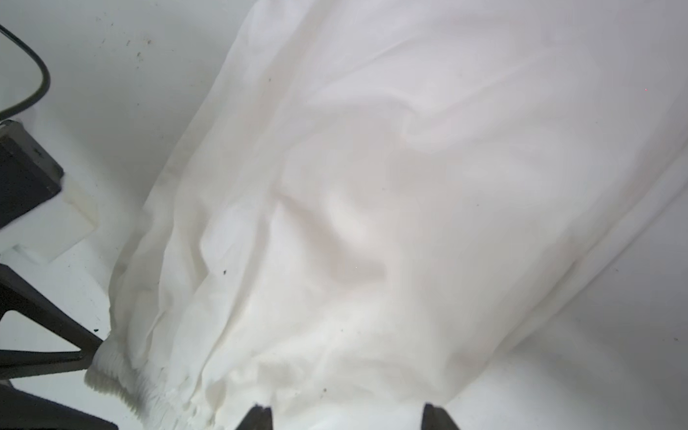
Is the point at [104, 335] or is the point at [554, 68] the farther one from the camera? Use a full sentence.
For the point at [104, 335] versus the point at [554, 68], the deeper object is the point at [104, 335].
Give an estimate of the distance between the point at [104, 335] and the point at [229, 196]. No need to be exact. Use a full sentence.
The distance of the point at [104, 335] from the point at [229, 196] is about 6 inches.
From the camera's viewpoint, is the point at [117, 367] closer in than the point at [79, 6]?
yep
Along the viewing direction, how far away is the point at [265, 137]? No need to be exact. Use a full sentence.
The distance from the camera to the point at [265, 137] is 10 inches.
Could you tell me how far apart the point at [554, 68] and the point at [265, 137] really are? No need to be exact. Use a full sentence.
The real-world distance between the point at [554, 68] and the point at [265, 137] is approximately 7 inches.
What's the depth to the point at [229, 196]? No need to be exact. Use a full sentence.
The estimated depth of the point at [229, 196] from the camera is 9 inches.
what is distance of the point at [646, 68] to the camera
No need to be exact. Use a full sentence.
Looking through the camera, the point at [646, 68] is about 7 inches away.
